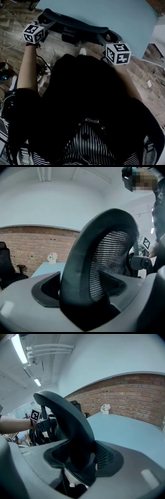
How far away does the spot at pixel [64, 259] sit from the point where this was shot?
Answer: 999 millimetres.
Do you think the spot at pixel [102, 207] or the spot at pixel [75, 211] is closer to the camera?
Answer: The spot at pixel [75, 211].
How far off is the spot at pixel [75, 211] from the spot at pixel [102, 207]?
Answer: 889 millimetres.
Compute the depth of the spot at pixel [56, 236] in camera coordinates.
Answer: 883 millimetres.
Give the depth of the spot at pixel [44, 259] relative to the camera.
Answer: 830 millimetres.
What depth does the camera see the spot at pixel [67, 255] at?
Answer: 1013 millimetres.
